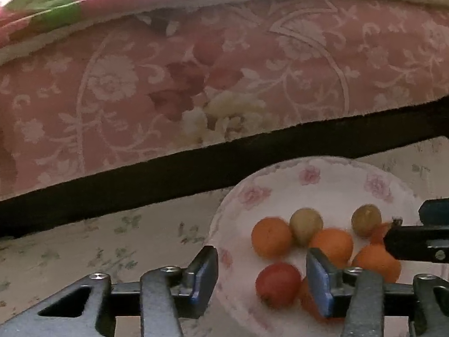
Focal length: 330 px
If the white floral plate seen at 334,186 were pushed a little toward the right edge of the frame, would it get farther from the centre?
A: no
B: yes
-> B
Starting from the middle of the photo, should the arm slide right or left to touch the brownish-yellow round fruit seen at 305,222?
A: right
B: left
-> A
